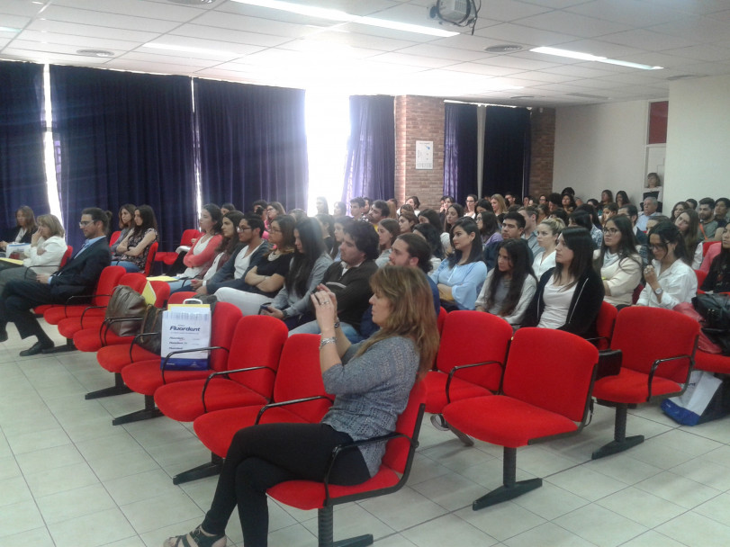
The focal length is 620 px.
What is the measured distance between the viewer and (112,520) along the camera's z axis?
9.14 feet

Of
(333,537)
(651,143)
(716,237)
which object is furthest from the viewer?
(651,143)

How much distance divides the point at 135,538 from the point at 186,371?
1000 mm

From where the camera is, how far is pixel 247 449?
7.37ft

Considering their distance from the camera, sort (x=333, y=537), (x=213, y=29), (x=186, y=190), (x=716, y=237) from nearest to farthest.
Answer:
(x=333, y=537), (x=213, y=29), (x=716, y=237), (x=186, y=190)

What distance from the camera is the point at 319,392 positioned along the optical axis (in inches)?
109

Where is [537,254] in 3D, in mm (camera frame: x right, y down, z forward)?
(1666, -187, 5938)

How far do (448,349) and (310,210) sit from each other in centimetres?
804

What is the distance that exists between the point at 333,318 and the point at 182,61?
6.73m

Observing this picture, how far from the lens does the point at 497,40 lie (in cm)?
671

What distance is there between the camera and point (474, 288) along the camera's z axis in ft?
14.9

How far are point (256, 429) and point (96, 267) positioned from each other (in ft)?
11.6

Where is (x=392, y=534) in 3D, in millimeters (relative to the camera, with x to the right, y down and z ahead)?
(117, 1133, 2668)

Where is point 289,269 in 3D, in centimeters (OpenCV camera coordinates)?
(-56, -3, 453)

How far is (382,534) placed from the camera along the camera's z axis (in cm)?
267

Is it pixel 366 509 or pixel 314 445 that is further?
pixel 366 509

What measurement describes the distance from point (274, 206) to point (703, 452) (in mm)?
6048

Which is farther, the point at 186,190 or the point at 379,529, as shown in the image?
the point at 186,190

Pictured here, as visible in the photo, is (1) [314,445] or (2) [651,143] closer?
(1) [314,445]

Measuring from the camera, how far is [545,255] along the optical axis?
4965 millimetres

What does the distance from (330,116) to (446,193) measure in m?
2.97

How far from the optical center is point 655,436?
371 cm

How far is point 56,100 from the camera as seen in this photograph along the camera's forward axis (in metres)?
8.41
